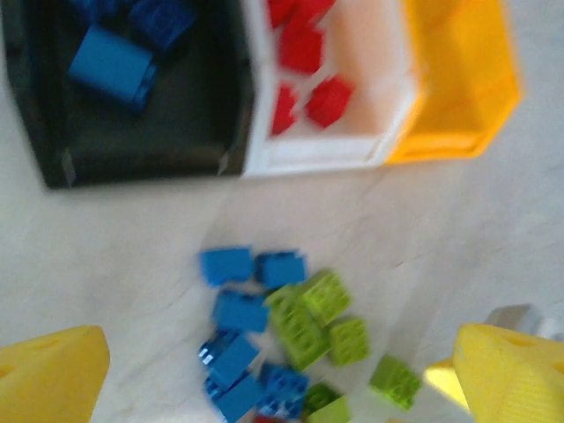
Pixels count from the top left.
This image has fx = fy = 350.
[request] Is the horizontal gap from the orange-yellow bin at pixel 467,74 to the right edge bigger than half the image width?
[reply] no
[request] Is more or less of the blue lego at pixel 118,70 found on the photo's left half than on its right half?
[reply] more
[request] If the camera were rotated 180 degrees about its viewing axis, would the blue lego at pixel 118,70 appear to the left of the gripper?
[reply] no
